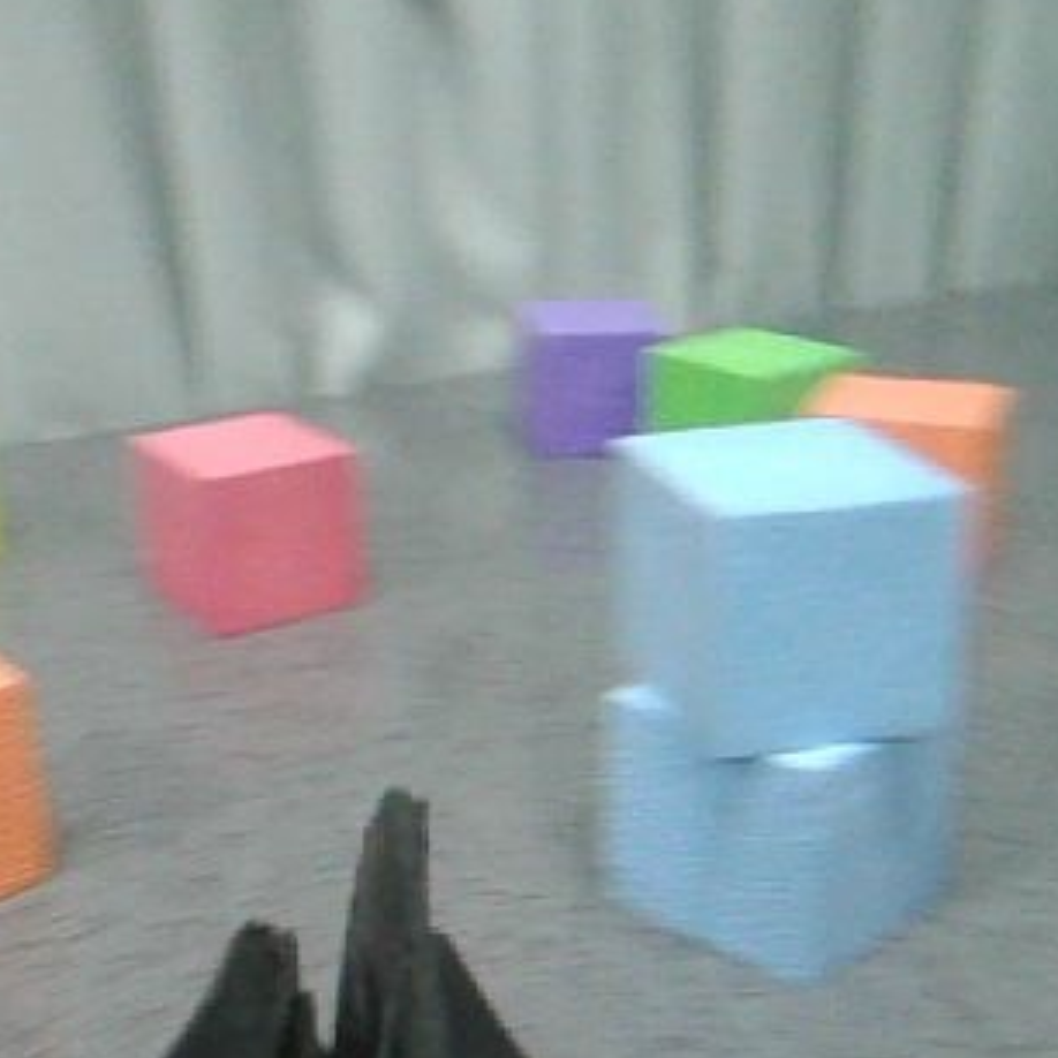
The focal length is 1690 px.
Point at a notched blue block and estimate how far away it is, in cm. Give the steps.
Position in the image: (790, 551)
Endpoints: (616, 590), (965, 584)
Span in pixels = sqrt((965 - 616)**2 + (590 - 584)**2) = 349 px
Real span ~ 8.1 cm
Distance from the camera = focal length * real span / span in pixels = 1690 * 8.1 / 349 = 39.2 cm
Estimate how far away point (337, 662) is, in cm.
58.3
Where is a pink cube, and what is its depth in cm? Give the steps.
Position in the image: (254, 499)
Endpoints: (142, 538), (361, 507)
Span in pixels = sqrt((361 - 142)**2 + (538 - 507)**2) = 221 px
Real span ~ 8.4 cm
Distance from the camera = focal length * real span / span in pixels = 1690 * 8.4 / 221 = 64.2 cm
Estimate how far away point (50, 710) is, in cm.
55.2
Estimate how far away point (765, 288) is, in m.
1.008
